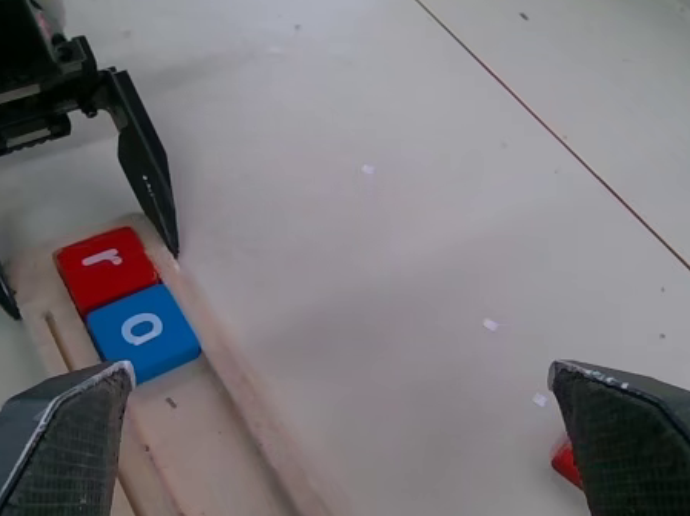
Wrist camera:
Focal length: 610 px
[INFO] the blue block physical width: 32 mm.
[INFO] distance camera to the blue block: 219 mm.
